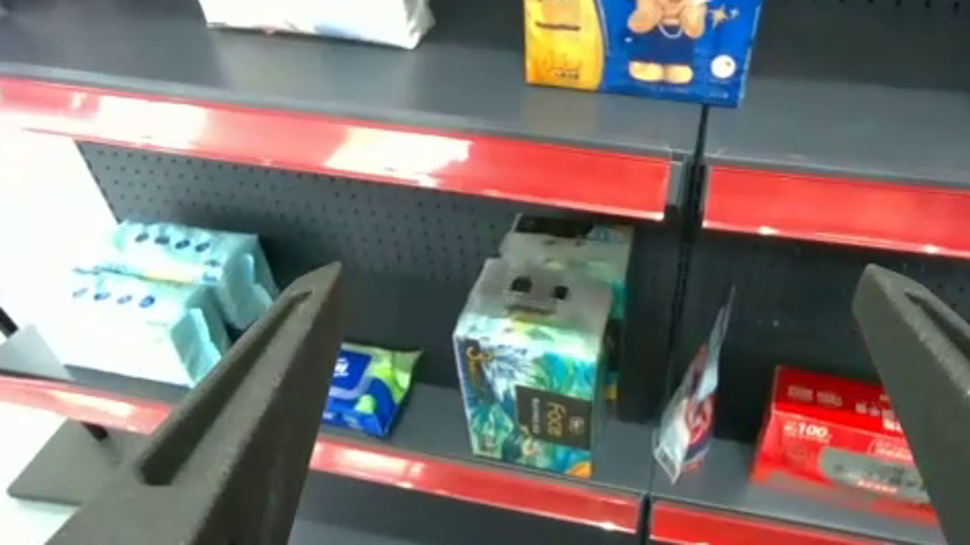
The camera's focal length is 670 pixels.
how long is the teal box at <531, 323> 0.209 metres
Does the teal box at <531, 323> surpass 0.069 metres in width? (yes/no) yes
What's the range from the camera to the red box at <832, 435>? 0.641 metres
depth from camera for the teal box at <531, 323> 0.614 metres
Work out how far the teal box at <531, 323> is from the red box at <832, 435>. 0.306 metres
